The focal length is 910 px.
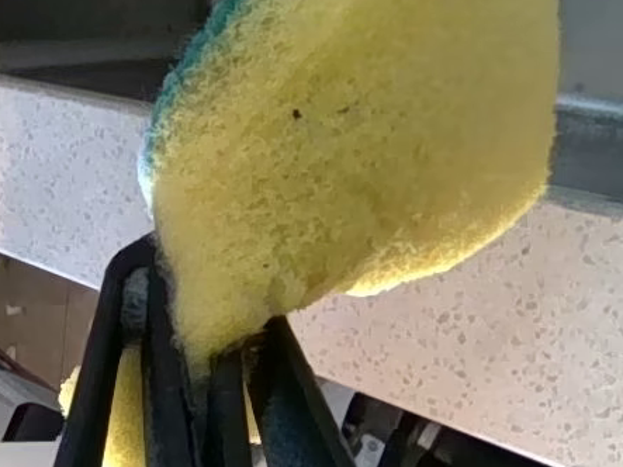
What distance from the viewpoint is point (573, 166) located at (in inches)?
16.74

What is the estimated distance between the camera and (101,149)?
1.539 feet

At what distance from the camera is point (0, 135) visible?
0.507 m

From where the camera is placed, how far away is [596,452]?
36.5 cm

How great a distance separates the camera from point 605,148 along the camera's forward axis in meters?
0.469

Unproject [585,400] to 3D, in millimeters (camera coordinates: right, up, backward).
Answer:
(99, -63, -365)

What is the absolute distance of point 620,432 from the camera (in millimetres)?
361

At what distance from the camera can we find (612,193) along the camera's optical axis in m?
0.370

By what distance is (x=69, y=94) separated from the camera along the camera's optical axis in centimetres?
48.1

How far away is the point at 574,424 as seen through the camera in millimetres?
368
